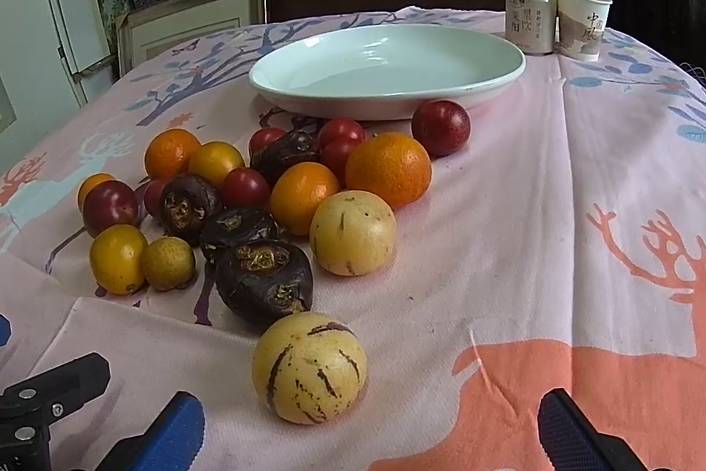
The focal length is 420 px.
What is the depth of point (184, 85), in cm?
46.2
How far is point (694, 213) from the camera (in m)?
0.205
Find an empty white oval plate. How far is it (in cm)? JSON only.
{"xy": [387, 69], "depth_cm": 38.9}
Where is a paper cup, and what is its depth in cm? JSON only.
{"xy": [583, 22], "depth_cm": 37.3}
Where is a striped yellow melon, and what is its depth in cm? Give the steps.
Pixel: (310, 368)
Endpoints: (267, 329), (351, 407)
Apparent size = √((351 - 267)² + (407 - 329)²) = 115 px
Physical size ≈ 3.9 cm
Depth = focal length · physical size / apparent size = 420 · 3.9 / 115 = 14.2 cm
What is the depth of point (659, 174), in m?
0.232
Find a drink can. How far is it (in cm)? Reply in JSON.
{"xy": [530, 17], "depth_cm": 39.6}
